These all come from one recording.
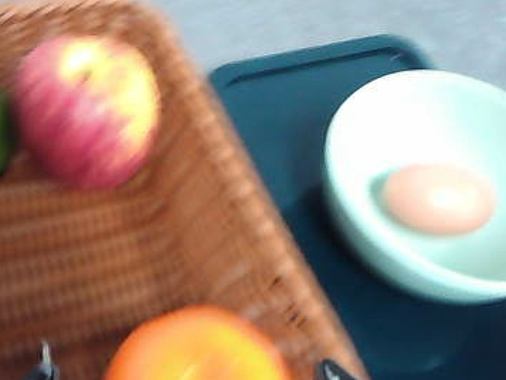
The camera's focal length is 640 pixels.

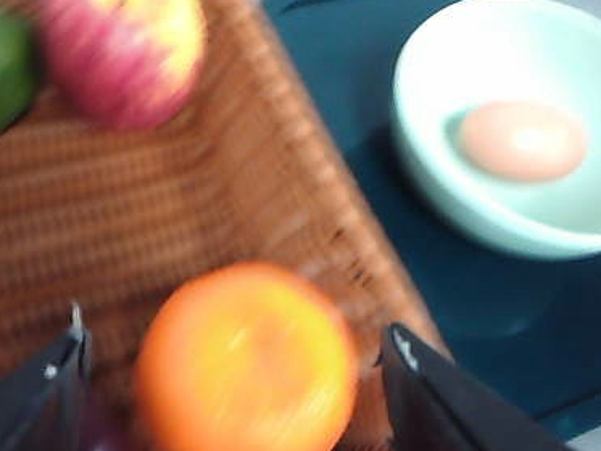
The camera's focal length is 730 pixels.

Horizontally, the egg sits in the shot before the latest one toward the right.
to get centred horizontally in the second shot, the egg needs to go left.
